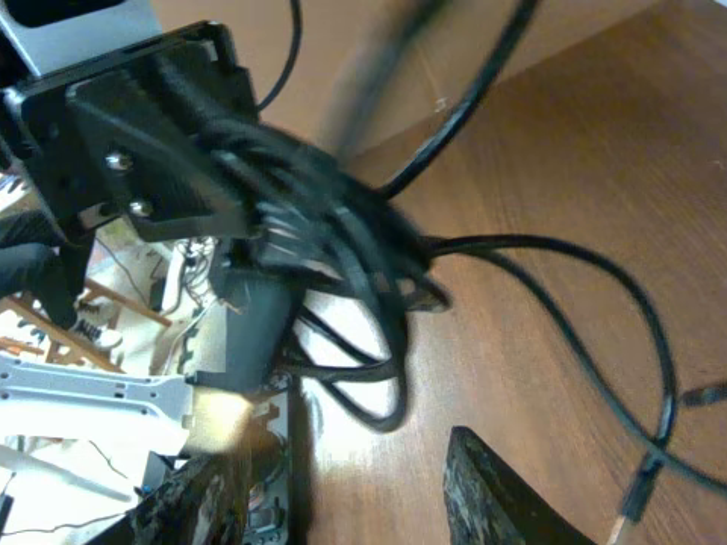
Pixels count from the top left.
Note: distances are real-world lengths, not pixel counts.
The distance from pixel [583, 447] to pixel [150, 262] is 264.7 centimetres.
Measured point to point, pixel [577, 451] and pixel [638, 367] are 10.2 centimetres apart.
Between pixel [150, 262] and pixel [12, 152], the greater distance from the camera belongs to pixel [150, 262].
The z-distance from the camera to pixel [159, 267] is 264.3 centimetres.
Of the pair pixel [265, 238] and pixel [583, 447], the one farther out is pixel [583, 447].
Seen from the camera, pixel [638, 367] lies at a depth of 47.7 centimetres.
